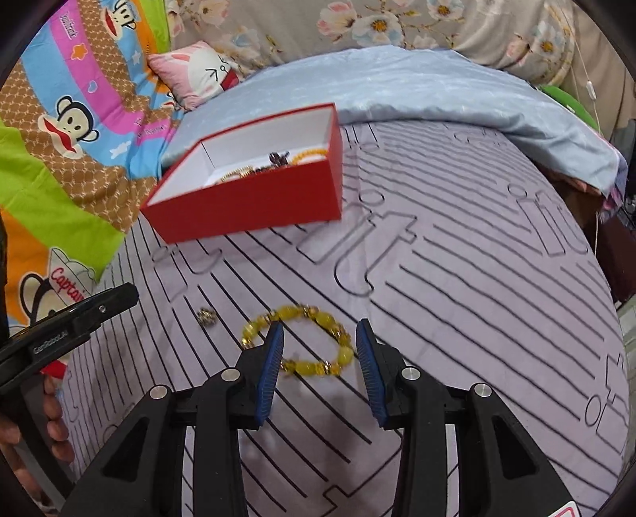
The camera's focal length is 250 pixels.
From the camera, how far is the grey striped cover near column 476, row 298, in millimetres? The depth is 155 mm.
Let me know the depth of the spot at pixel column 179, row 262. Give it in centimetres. Around 25 cm.
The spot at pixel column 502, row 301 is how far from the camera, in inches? Somewhere near 6 in.
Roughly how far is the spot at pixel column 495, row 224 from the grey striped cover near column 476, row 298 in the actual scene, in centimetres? Around 9 cm.
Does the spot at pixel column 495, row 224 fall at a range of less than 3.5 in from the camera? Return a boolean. false
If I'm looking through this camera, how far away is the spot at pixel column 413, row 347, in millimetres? I'd say 149 mm.
